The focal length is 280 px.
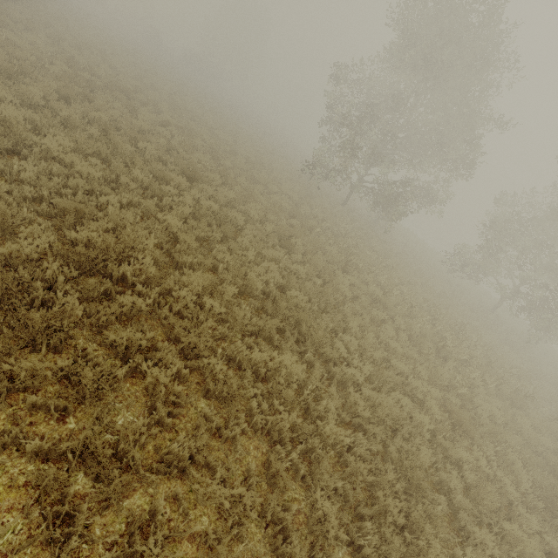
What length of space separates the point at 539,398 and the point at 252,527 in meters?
15.2

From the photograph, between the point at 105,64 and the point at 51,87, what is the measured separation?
8.15 metres

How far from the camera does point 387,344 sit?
895cm

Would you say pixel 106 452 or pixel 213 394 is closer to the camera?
pixel 106 452

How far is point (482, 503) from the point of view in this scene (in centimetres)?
546

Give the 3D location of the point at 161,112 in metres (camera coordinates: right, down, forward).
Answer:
(-6.90, -9.82, 16.41)

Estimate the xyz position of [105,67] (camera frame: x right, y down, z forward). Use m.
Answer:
(-9.95, -12.09, 15.95)

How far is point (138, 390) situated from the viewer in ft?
13.5

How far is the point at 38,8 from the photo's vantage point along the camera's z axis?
714 inches

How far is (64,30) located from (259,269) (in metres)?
22.3

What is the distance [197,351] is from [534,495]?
30.0ft

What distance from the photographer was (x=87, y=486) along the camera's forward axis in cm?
307

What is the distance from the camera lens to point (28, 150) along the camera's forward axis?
273 inches

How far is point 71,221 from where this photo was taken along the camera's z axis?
5535 millimetres

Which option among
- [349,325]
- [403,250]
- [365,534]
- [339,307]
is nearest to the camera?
[365,534]

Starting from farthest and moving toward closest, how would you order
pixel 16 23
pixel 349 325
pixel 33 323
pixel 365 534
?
pixel 16 23, pixel 349 325, pixel 365 534, pixel 33 323

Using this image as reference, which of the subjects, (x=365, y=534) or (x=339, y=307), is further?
(x=339, y=307)

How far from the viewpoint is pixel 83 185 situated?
6.62 meters

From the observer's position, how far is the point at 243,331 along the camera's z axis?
627 cm

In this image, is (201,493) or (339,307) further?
(339,307)

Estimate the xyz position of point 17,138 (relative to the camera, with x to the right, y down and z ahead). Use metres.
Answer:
(-6.19, -3.33, 6.59)
